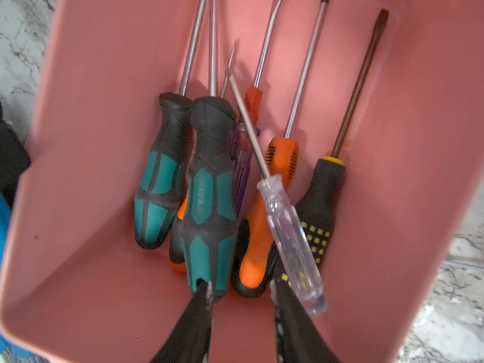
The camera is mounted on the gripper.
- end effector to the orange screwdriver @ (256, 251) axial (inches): 1.5
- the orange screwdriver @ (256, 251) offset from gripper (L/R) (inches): right by 0.5
